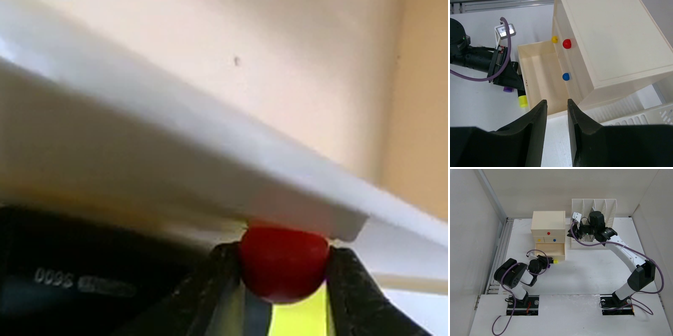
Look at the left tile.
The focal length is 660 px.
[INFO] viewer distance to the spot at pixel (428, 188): 23.0 centimeters
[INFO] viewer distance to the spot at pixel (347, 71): 22.9 centimeters
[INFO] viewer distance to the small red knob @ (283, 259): 13.1 centimeters
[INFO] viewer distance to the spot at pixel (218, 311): 11.3 centimeters
